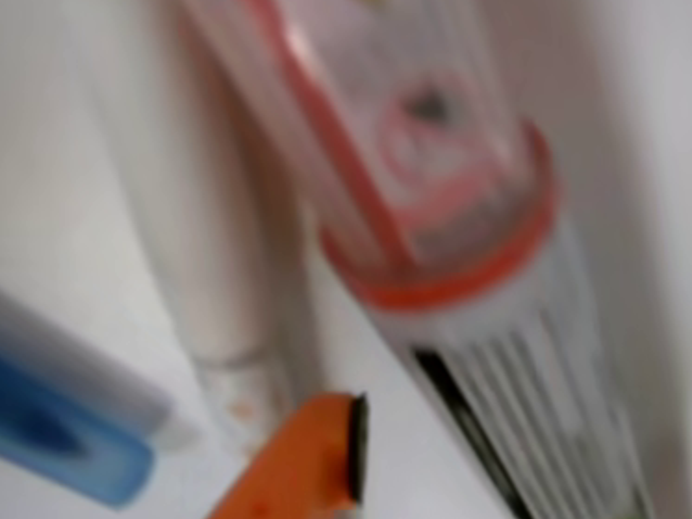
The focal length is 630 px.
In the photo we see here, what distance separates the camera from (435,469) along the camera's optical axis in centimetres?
9.9

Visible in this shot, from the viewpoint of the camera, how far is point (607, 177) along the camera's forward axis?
6.6 cm

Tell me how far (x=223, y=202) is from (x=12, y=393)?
4.0cm

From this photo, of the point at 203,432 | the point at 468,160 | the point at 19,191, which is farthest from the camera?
the point at 203,432

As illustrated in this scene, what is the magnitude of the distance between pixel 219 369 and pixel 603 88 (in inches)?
2.10

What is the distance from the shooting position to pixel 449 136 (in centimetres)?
4.7

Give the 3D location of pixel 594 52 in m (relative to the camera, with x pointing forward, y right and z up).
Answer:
(0.058, 0.024, 0.020)

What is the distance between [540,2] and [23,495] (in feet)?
0.314

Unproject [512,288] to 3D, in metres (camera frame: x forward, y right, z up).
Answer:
(0.052, 0.014, -0.002)

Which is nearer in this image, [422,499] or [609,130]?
[609,130]

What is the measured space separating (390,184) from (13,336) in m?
0.056

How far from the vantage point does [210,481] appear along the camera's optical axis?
0.098 metres

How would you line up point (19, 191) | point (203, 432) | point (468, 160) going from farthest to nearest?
point (203, 432), point (19, 191), point (468, 160)

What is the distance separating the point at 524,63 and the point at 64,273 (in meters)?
0.055

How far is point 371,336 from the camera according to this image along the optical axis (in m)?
0.085

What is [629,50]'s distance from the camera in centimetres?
5.8

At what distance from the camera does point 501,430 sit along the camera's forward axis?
0.202 ft

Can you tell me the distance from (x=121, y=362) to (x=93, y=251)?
0.056ft

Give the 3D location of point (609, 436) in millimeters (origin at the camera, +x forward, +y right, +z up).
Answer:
(65, 28, -19)

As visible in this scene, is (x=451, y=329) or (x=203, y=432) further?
(x=203, y=432)

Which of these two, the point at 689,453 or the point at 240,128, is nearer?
the point at 240,128

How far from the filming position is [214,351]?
0.076 metres

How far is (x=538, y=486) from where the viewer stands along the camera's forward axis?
67 millimetres
